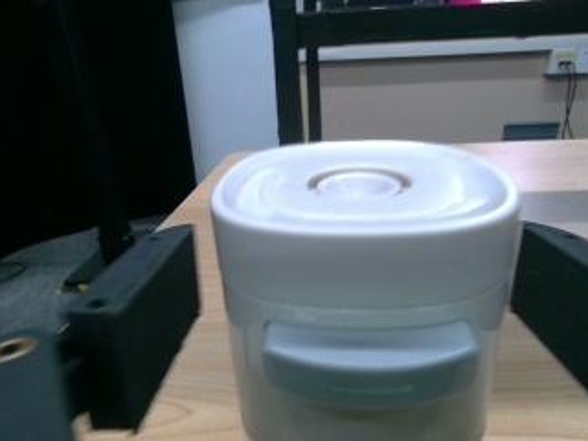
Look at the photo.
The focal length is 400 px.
depth from camera for pixel (465,100)
Use m. Tell me briefly.
About 1.55 meters from the camera.
Estimate depth: pixel (203,125). Use m. Tell me briefly.
Depth: 1.66 meters.
Of pixel (474,17) and pixel (50,164), which one is farther from the camera? Tell me briefly.
Pixel (50,164), I'd say.
How far is pixel (552,157) located from pixel (465,100) (m)? Tell me briefly.
Around 1.17 meters, point to point.
Which is farther away in this picture, pixel (587,90) or pixel (552,157)? Answer in a sentence.
I think pixel (587,90).
